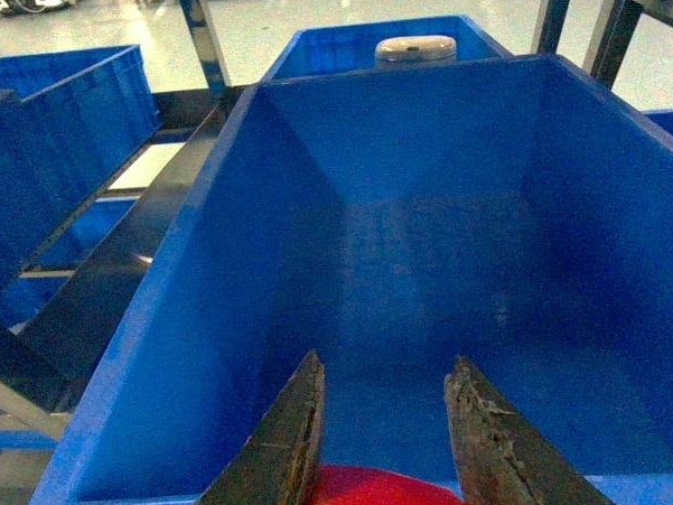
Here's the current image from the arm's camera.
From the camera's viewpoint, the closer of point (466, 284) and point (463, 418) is point (463, 418).
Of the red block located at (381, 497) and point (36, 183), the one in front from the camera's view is the red block located at (381, 497).
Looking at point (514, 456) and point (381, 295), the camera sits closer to point (514, 456).
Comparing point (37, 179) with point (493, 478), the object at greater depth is point (37, 179).
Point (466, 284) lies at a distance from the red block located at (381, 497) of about 16.5 in.
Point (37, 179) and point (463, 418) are 27.9 in apart.
